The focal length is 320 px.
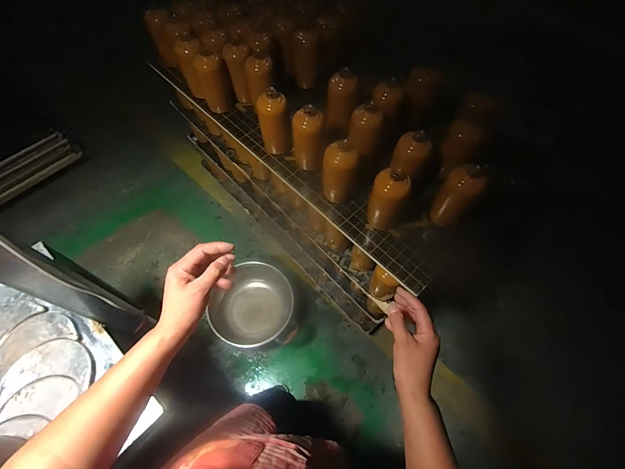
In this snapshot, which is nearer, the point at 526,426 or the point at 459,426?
the point at 526,426

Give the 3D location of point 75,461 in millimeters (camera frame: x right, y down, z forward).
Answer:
(-242, 232, 331)

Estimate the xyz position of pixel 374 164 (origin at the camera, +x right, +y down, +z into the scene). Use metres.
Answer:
(0.163, -0.184, 0.848)

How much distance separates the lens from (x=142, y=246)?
1574mm

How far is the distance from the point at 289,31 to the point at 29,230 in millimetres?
1657

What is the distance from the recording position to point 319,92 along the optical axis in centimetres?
110.9

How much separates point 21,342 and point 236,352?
0.745 m

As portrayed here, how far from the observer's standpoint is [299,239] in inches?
48.80

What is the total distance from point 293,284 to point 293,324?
0.285 metres

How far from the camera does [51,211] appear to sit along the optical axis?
1.704 m

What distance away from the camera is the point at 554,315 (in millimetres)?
1043

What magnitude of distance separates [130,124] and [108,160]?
0.246m

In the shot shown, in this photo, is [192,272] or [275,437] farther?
[275,437]

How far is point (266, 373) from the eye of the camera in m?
1.300

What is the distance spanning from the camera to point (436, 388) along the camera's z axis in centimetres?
133.7

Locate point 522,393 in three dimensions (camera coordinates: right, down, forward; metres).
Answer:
(0.719, 0.545, 1.112)

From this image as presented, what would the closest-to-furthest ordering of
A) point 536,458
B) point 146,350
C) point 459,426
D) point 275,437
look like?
1. point 146,350
2. point 275,437
3. point 536,458
4. point 459,426

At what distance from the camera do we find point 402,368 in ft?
1.414

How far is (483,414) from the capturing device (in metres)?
1.244

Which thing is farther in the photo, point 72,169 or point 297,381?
point 72,169

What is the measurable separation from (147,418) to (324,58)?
1.064m

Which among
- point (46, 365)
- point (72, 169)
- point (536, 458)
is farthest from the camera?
point (72, 169)

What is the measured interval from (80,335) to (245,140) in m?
0.646
